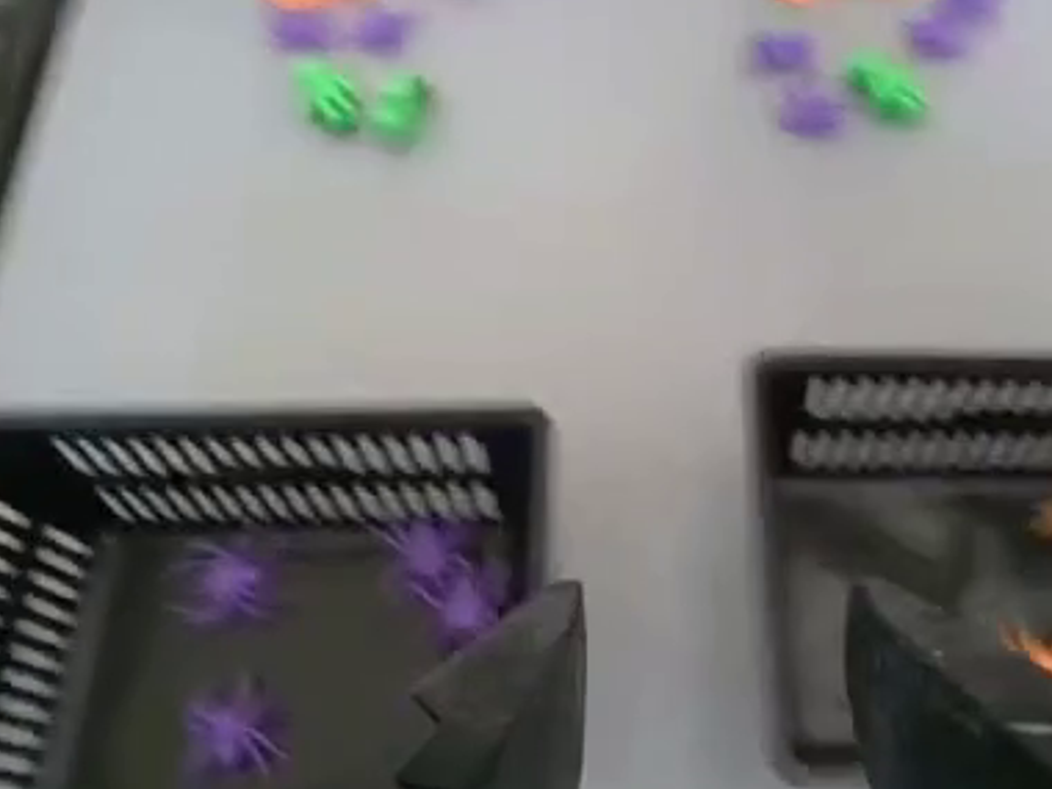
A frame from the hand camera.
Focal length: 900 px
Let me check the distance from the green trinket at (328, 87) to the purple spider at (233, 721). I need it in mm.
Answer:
241
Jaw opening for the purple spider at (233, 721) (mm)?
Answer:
27
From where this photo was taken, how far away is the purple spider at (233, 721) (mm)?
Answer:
251
